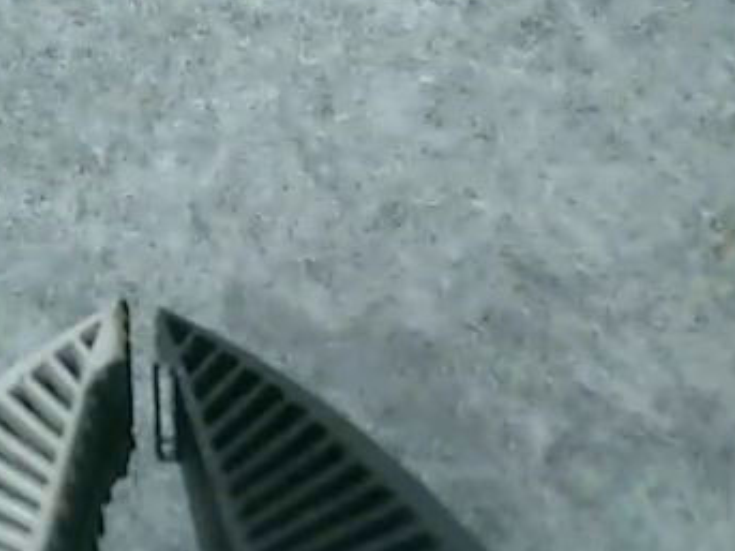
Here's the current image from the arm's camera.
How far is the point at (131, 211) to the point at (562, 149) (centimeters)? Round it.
approx 9 centimetres
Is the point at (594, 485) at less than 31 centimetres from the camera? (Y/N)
Y.
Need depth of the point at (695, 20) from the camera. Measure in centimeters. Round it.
About 23 centimetres from the camera.
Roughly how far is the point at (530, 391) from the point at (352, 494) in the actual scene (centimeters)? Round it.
Somewhere around 9 centimetres.
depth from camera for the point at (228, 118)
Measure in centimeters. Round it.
19 centimetres.
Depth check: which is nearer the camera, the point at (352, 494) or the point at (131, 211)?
The point at (352, 494).
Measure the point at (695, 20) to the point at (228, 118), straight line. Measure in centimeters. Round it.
About 11 centimetres, straight-line.
